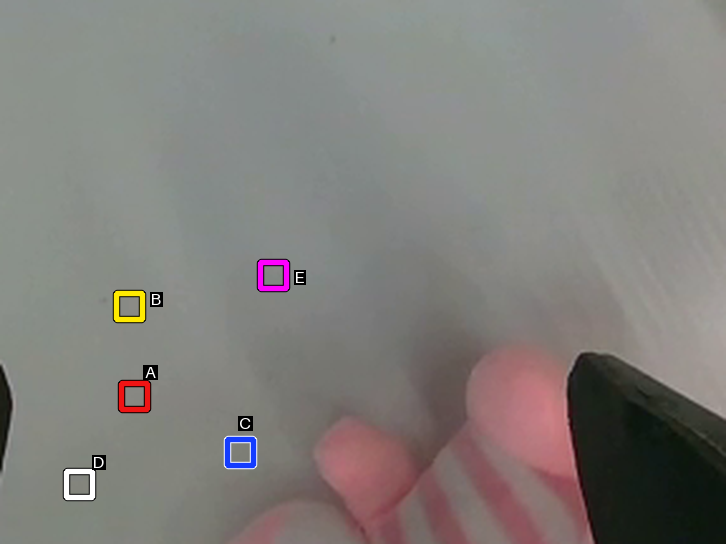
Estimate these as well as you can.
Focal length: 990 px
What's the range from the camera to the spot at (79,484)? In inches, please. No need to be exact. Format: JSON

{"answer_in": 16}

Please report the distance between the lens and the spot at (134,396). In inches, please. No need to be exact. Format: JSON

{"answer_in": 15}

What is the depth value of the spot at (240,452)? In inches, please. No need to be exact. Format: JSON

{"answer_in": 15}

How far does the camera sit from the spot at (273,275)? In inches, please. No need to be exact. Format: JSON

{"answer_in": 15}

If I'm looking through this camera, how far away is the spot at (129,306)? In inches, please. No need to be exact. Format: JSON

{"answer_in": 15}

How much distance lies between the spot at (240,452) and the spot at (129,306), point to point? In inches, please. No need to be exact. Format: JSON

{"answer_in": 3}

